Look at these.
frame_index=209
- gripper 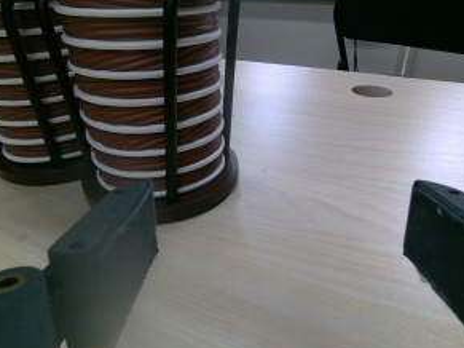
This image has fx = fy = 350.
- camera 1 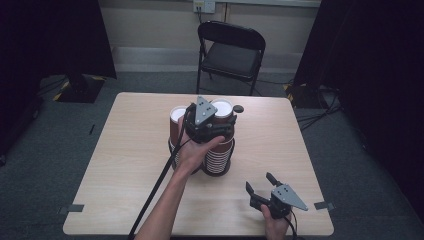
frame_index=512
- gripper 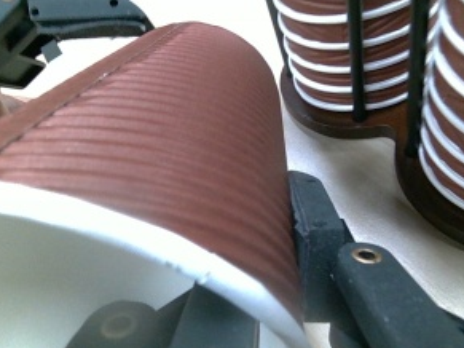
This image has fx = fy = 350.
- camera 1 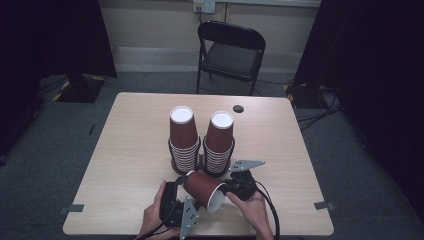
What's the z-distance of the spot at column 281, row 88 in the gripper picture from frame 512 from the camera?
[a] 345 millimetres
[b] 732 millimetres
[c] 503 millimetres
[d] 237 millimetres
d
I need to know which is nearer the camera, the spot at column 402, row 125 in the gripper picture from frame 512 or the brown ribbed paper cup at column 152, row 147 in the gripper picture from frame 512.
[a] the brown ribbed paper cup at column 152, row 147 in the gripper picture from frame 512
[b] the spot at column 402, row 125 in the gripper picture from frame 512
a
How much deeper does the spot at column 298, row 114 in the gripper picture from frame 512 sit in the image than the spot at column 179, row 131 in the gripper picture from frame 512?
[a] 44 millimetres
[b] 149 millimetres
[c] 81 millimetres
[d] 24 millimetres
b
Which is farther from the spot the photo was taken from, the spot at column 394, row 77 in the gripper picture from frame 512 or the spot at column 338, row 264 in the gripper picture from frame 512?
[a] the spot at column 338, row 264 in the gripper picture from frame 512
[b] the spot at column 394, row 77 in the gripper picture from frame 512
b
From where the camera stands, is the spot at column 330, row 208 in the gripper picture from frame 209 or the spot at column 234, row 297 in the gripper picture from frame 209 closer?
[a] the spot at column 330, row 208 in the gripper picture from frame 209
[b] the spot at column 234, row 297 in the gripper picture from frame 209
b
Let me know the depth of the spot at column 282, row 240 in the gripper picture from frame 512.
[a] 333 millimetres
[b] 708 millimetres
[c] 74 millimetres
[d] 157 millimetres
c
